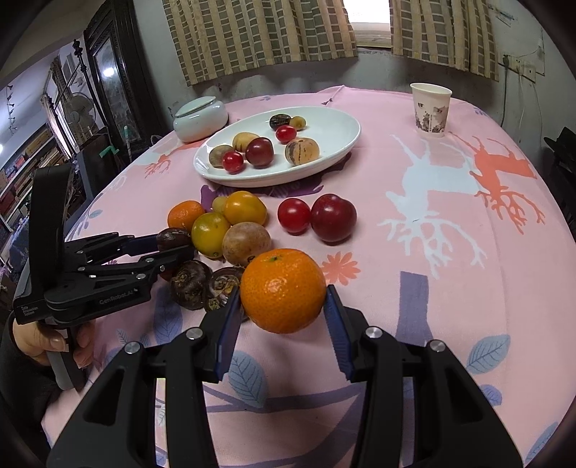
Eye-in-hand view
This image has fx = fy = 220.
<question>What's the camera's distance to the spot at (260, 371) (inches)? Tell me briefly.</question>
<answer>It's roughly 5.1 inches from the lens.</answer>
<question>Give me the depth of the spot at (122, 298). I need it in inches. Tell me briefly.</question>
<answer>Looks like 4.6 inches.</answer>
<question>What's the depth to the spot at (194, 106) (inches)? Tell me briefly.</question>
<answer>The depth is 16.4 inches.</answer>
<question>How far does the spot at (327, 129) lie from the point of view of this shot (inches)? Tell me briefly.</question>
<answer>It's 13.1 inches away.</answer>
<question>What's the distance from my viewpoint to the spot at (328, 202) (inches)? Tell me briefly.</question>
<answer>Close to 7.1 inches.</answer>
